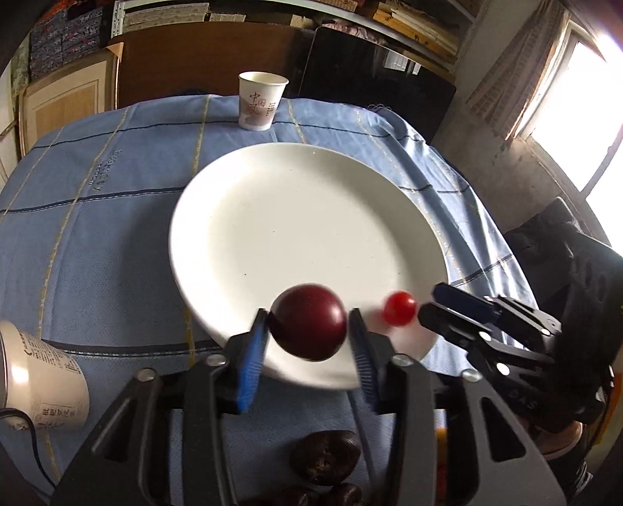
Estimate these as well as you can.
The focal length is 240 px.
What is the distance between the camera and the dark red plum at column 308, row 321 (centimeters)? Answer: around 10.4 cm
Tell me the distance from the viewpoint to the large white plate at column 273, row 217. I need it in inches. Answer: around 8.9 in
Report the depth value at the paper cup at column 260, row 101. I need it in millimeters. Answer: around 281 mm
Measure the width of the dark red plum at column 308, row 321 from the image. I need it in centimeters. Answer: around 3.7 cm
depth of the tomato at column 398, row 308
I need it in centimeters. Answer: around 17.8 cm
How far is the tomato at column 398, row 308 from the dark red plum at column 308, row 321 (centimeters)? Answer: around 10.5 cm
